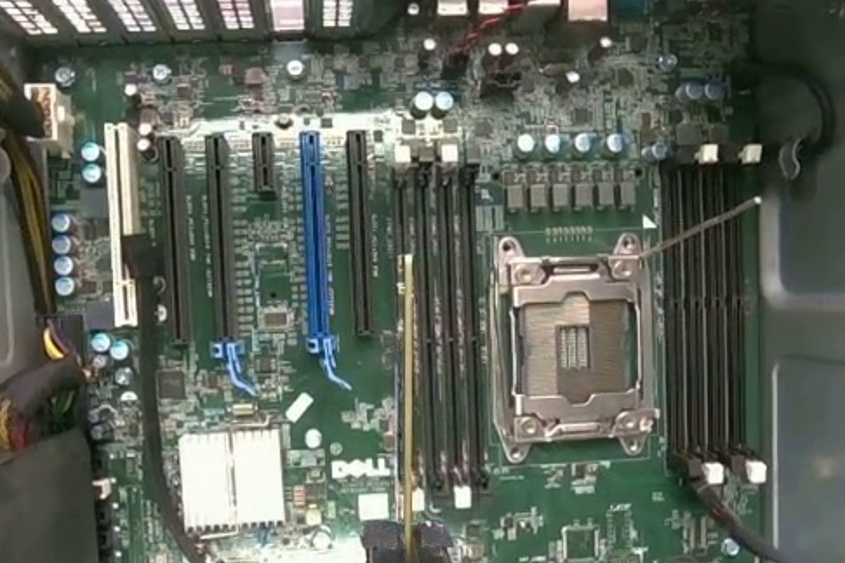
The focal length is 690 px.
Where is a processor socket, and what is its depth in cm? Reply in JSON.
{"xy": [569, 317], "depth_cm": 31.1}
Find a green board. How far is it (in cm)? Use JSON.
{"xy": [600, 511], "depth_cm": 31.9}
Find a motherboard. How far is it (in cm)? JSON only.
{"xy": [284, 169], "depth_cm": 30.4}
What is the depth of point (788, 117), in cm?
29.7
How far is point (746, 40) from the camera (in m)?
0.315
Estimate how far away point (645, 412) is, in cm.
31.5
